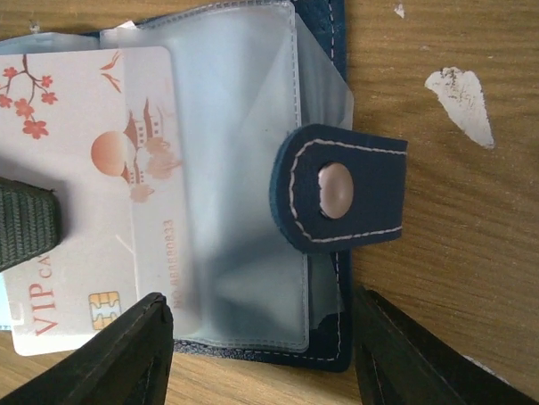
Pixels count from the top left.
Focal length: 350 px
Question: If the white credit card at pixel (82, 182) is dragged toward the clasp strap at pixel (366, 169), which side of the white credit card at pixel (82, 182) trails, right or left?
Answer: left

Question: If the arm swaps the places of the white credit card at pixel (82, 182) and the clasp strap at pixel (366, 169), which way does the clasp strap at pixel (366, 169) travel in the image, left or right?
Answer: left

